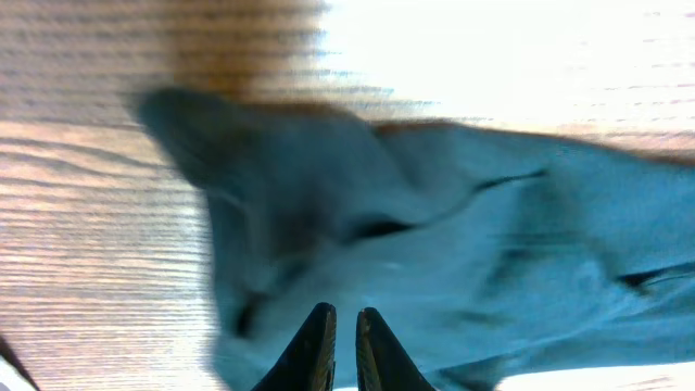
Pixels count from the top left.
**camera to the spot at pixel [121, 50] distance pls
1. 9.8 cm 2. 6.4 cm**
1

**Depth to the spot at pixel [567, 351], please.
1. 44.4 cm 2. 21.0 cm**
2

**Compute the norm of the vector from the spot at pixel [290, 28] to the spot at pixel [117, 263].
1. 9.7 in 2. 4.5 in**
2

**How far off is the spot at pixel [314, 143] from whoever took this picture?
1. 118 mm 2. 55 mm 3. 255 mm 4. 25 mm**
1

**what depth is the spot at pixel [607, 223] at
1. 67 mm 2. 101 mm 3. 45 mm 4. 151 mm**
4

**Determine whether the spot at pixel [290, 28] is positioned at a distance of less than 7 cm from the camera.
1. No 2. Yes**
1

